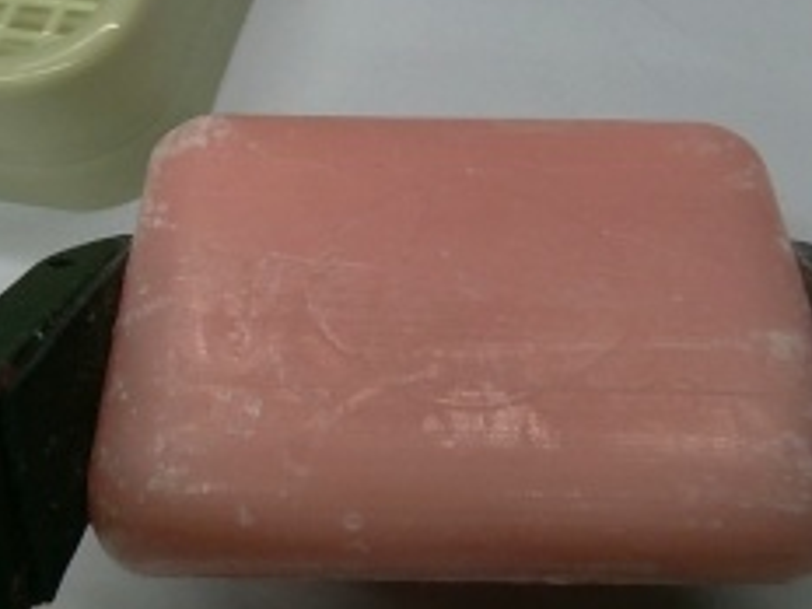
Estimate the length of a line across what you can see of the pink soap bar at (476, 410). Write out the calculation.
Actual span: about 4.8 cm
Edge pixels: (474, 580), (482, 125)
Span in pixels = sqrt((482 - 474)^2 + (580 - 125)^2) = 455 px
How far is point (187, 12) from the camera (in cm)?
13.6
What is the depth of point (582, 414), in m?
0.07
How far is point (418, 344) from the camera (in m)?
0.07
